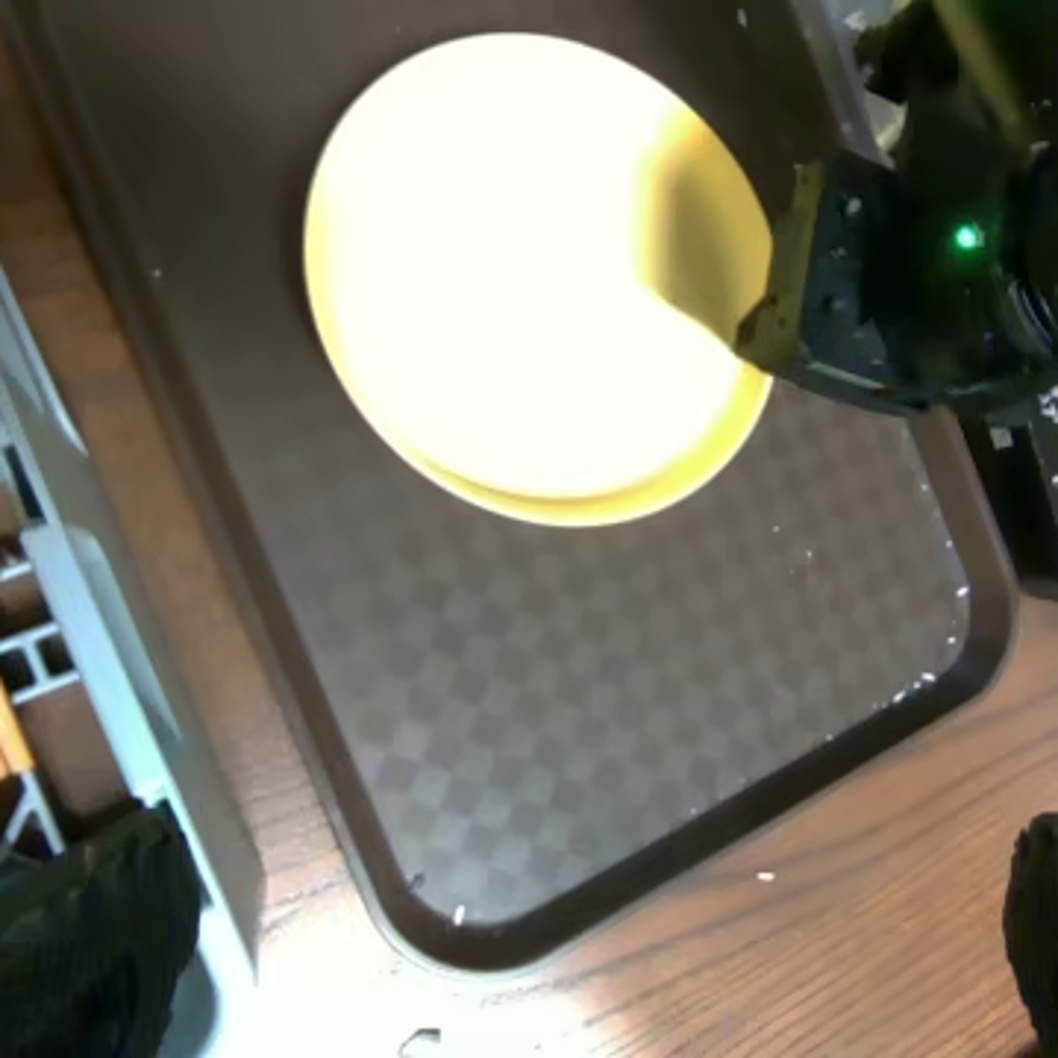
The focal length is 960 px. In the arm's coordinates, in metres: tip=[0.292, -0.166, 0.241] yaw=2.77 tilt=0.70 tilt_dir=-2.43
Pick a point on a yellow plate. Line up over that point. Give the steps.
Yellow plate: at (539, 236)
Where the gripper would land: (317, 731)
Error right in the image ≈ 0.073 m
Error up in the image ≈ 0.186 m
Image right, in the arm's axes = (cos(yaw), sin(yaw)) = (cos(2.77), sin(2.77)) = (-0.932, 0.363)
Image up, in the arm's axes = (-sin(yaw), cos(yaw)) = (-0.363, -0.932)
Move = error right · image right + error up · image up = 0.073 · (-0.932, 0.363) + 0.186 · (-0.363, -0.932) = (-0.136, -0.147) m
Goal = tip + move = (0.292, -0.166) + (-0.136, -0.147) = (0.156, -0.313) m
Length of the move = √((-0.136)² + (-0.147)²) = 0.200 m
Lined up to begin with (within 0.02 m)? 0.200 ≥ 0.02, so no
